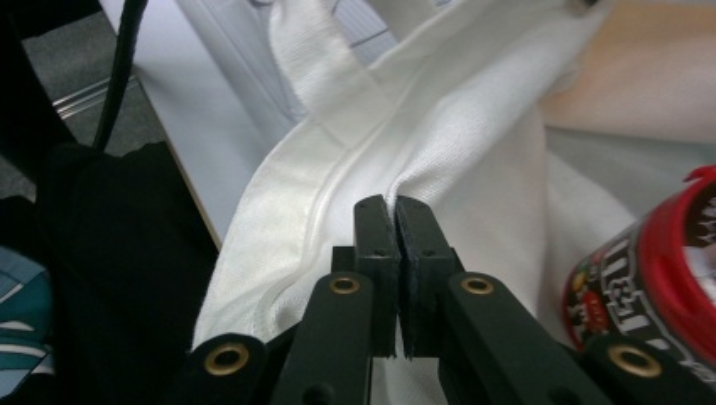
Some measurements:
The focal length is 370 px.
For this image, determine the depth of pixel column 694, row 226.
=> 104 mm
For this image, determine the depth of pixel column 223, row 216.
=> 200 mm
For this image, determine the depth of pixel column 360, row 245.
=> 80 mm
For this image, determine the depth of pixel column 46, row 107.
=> 343 mm
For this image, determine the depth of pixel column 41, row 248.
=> 246 mm
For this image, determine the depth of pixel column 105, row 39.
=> 1168 mm
